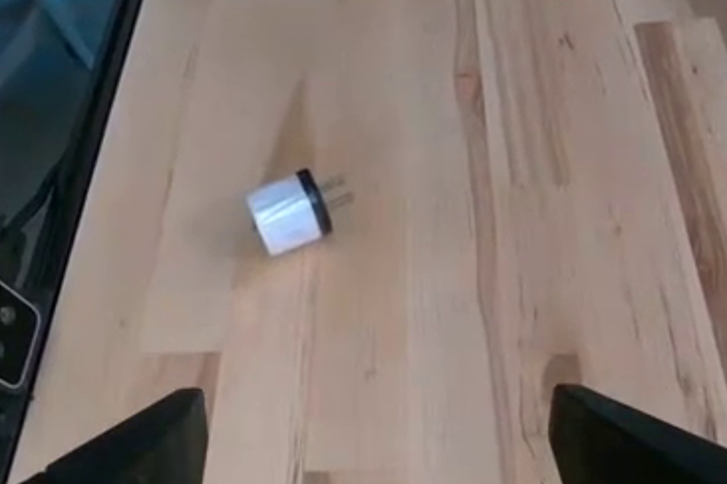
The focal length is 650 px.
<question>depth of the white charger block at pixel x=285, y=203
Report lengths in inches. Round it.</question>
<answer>12 inches</answer>
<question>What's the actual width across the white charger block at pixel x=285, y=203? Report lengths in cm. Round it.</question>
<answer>3 centimetres</answer>
